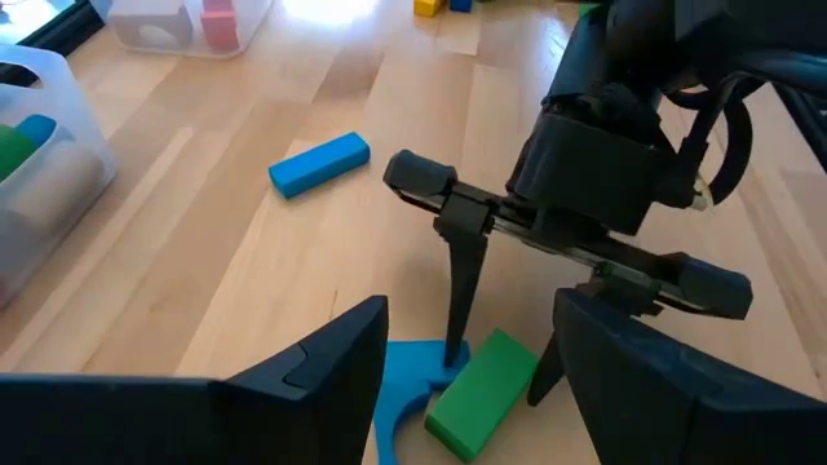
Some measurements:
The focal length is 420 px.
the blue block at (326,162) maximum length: 7.7 cm
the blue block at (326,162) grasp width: 2.7 cm
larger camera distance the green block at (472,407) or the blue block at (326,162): The blue block
